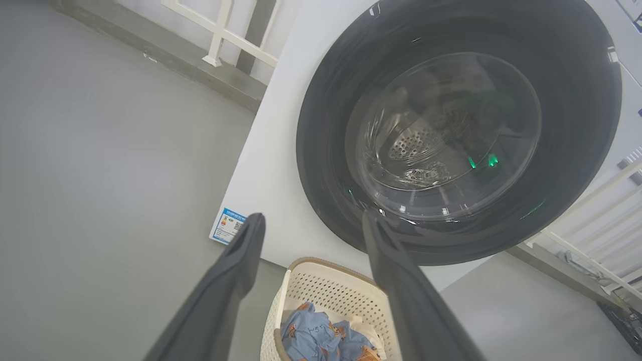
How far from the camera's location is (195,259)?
1.740ft

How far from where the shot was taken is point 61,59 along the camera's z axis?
2.510 ft

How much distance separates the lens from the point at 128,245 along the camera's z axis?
481mm

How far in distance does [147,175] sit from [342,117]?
1.768 feet

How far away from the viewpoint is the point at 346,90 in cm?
35.0

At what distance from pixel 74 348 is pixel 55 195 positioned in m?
0.304

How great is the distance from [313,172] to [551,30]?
1.170 ft

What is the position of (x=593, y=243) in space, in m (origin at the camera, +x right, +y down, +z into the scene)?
(1.536, 0.393, 1.317)

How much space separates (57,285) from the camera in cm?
37.9

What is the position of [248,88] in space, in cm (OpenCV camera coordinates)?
(-29.3, -34.6, 100.8)

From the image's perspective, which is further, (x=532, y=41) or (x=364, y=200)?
(x=364, y=200)

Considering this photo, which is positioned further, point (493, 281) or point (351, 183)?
point (493, 281)

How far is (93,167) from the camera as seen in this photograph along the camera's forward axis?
1.843 feet

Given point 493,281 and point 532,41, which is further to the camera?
point 493,281

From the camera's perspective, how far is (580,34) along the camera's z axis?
0.897ft

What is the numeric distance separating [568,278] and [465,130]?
168.3cm

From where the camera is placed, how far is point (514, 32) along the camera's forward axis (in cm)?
29.0
